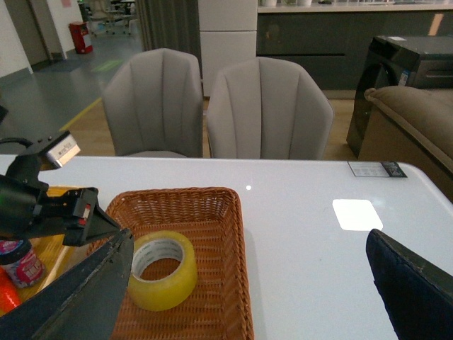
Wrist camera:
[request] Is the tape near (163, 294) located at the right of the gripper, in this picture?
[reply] No
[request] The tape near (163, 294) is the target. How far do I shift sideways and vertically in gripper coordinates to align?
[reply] 3.8 in left; 10.4 in down
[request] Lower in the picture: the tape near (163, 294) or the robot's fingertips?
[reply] The tape near (163, 294)
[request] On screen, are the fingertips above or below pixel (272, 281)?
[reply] Above
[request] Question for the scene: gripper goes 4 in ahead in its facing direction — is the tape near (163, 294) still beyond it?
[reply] Yes
